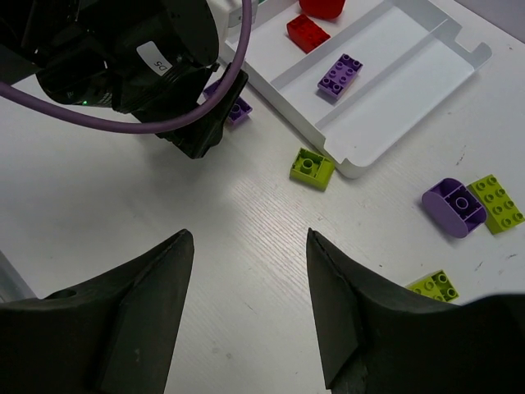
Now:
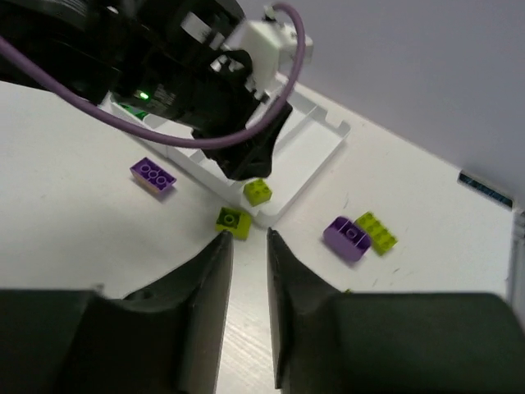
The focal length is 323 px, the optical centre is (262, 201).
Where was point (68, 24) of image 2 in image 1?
moved
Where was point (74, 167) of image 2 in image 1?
hidden
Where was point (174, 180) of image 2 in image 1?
[250, 109]
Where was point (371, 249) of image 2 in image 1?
[484, 224]
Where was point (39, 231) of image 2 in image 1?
[111, 154]
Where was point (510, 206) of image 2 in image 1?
out of view
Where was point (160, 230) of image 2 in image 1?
[229, 167]
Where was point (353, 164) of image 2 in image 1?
[483, 106]
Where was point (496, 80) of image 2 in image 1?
out of view
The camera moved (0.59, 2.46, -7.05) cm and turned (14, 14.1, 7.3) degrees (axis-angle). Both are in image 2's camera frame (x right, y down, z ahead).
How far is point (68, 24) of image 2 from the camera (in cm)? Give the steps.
Match in image 1: it moved, so can't triangulate
Depth ≈ 20.0 cm
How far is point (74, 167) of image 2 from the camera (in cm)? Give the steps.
Match in image 1: hidden, so can't triangulate
Depth ≈ 48.1 cm
